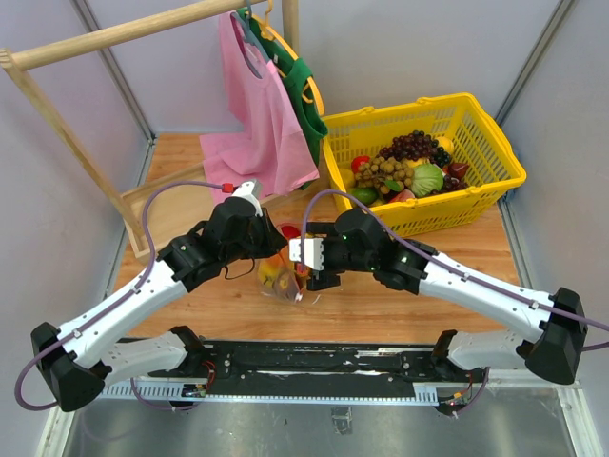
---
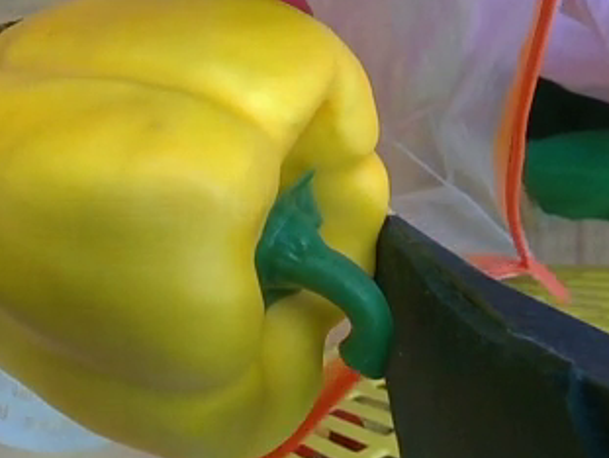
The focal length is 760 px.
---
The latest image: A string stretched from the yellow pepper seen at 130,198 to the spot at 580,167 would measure 325 millimeters.
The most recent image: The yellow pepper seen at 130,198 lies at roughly 99 millimeters from the camera.
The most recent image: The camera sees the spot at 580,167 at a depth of 385 millimeters.
